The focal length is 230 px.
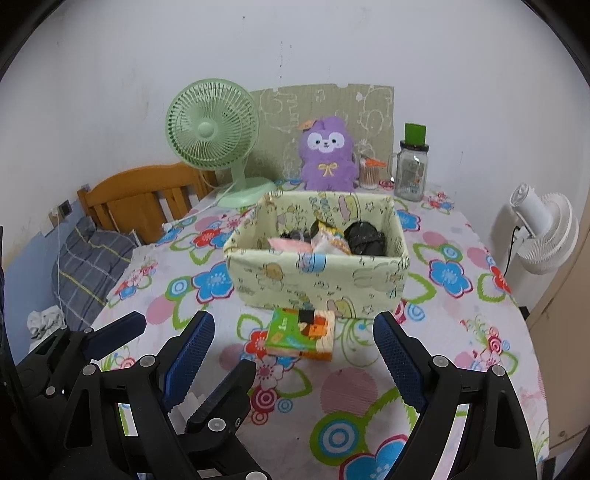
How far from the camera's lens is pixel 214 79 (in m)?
0.337

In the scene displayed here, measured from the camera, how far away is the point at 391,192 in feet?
1.772

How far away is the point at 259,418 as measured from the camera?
0.180m

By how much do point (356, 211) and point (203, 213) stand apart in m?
0.397

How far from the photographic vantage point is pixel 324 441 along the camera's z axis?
156 millimetres

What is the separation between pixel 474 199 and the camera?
56.1cm

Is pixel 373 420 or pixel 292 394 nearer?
pixel 373 420

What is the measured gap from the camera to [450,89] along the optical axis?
1.271ft

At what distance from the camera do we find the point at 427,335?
0.227 metres

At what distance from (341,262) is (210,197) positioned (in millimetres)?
548

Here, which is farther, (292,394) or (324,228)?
(324,228)

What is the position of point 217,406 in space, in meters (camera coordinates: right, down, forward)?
(-0.031, 0.064, 0.075)

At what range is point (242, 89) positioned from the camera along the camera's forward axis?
36.3 cm

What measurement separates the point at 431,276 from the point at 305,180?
14.53 inches

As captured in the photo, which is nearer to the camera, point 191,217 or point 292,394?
point 292,394

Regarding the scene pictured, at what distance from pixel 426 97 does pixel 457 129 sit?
0.437ft

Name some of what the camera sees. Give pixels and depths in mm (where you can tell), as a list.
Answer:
- pale yellow fabric box [317, 284]: 233 mm
- white fan [546, 229]

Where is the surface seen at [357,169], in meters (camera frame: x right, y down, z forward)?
(0.161, -0.209, 0.526)
